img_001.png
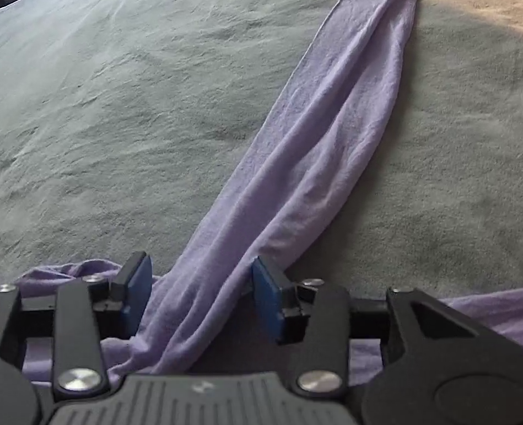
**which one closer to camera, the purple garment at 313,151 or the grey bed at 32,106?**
the purple garment

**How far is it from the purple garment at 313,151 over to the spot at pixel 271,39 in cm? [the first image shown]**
18.3 cm

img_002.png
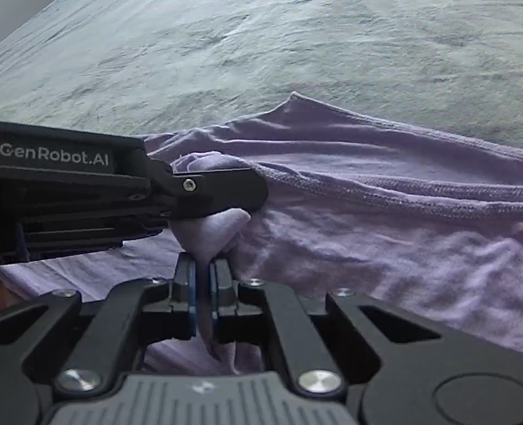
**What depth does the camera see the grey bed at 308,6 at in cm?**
38.8 cm

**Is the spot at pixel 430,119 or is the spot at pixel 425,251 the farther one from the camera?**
the spot at pixel 430,119

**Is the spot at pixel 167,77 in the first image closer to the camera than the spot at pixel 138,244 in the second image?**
no

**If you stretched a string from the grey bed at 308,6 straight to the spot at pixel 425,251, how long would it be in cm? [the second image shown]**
32.5 cm

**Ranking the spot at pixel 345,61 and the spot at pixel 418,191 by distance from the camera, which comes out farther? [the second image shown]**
the spot at pixel 345,61

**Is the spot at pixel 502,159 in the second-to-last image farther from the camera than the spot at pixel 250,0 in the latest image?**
no

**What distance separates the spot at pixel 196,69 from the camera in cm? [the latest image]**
36.8 cm

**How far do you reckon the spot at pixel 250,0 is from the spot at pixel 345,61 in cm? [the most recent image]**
23.3 cm

